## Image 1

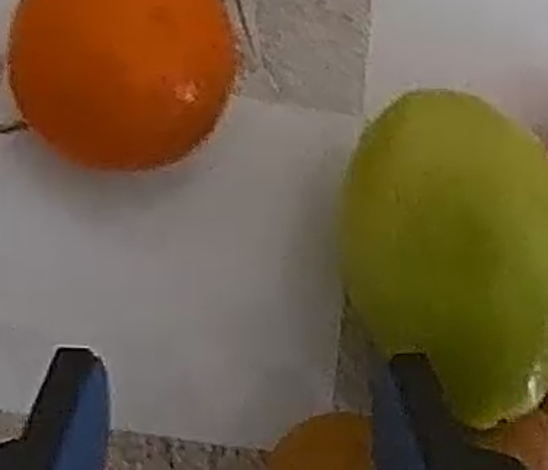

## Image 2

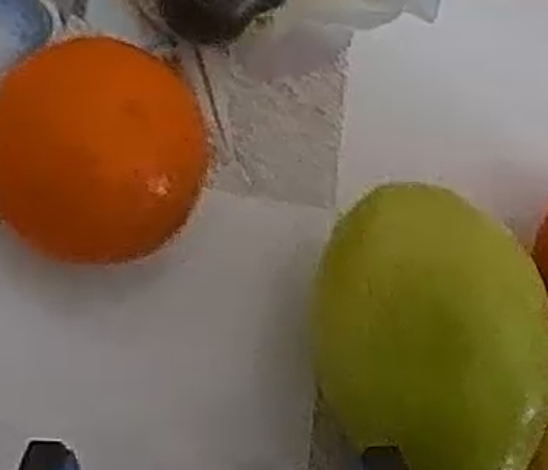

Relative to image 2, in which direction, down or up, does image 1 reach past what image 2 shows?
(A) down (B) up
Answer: (A) down
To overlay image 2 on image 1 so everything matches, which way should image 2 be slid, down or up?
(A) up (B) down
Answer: (A) up
